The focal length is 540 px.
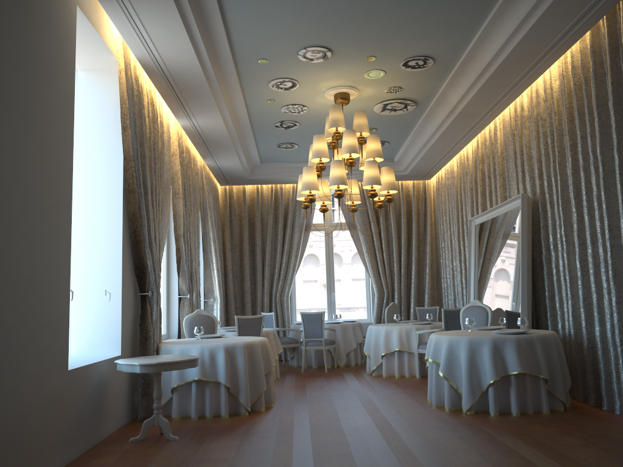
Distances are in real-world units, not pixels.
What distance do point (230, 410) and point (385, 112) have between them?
519cm

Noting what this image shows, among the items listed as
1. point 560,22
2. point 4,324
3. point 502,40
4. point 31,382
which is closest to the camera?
point 4,324

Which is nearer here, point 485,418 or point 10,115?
point 10,115

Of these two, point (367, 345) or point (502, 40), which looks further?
point (367, 345)

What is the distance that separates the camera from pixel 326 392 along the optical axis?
7629mm

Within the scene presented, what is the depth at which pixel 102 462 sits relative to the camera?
177 inches

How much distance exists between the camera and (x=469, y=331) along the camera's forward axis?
6.77 metres

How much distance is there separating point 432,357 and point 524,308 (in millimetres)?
1538

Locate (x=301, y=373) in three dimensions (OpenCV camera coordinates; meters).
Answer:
(-0.18, 2.54, 9.78)

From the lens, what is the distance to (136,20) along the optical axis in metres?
5.27

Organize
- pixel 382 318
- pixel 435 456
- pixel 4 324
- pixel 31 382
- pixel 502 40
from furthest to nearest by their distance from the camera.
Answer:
pixel 382 318
pixel 502 40
pixel 435 456
pixel 31 382
pixel 4 324

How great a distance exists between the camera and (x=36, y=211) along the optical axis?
13.3ft

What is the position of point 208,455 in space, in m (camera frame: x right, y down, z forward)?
(-0.87, 1.89, 4.59)

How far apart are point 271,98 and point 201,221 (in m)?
3.66

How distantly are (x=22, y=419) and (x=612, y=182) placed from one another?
19.2 ft

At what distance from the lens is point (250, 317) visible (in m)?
8.29

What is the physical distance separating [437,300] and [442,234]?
1.63m

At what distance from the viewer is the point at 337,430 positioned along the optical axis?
210 inches

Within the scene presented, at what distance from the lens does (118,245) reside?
19.9 ft

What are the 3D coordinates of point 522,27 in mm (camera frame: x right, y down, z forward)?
(2265, -2207, 5781)

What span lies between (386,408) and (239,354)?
1.85m

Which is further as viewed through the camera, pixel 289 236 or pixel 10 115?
pixel 289 236

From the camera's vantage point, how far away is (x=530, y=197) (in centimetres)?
757
